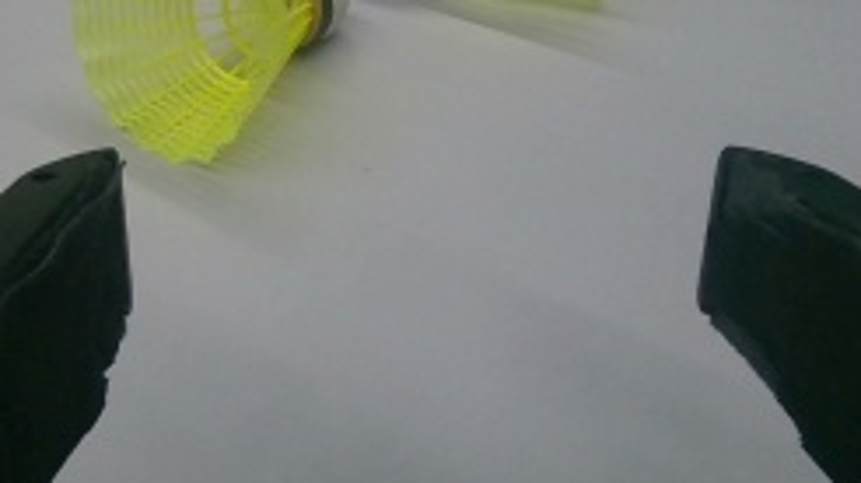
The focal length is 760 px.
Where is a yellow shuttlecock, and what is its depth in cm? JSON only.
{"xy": [152, 40], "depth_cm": 21.9}
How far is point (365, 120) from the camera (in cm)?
21.5
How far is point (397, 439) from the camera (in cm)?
14.1
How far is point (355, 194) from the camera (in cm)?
19.2
